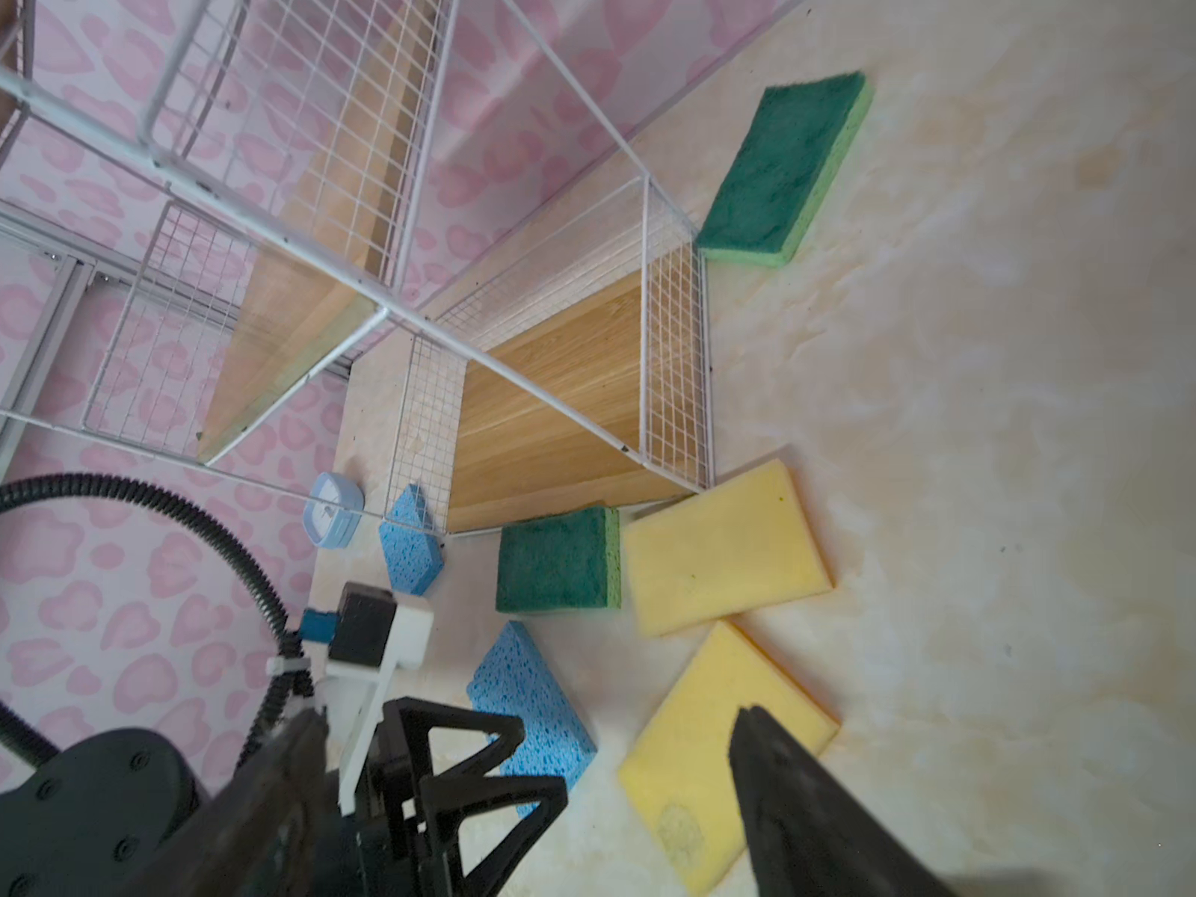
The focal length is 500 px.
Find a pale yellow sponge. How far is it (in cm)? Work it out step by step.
Pixel: (721, 555)
Edges: (630, 591), (806, 523)
Apparent size = √((806 − 630)² + (591 − 523)²) = 189 px
Physical size ≈ 11.6 cm
Depth = focal length × physical size / apparent size = 500 × 11.6 / 189 = 30.7 cm
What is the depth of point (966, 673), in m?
0.225
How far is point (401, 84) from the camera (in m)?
0.211
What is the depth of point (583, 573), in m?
0.373
